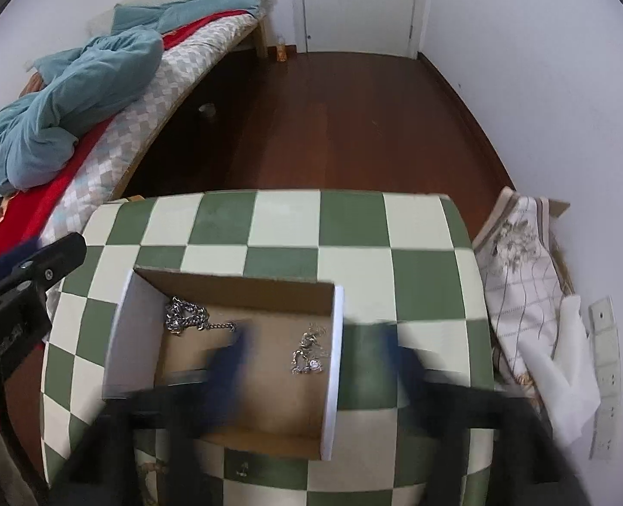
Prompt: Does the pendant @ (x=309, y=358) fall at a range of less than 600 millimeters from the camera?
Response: Yes.

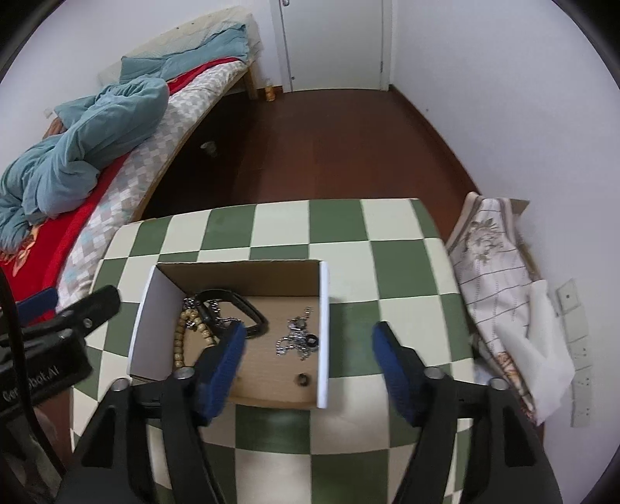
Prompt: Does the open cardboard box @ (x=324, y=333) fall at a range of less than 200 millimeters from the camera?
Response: Yes.

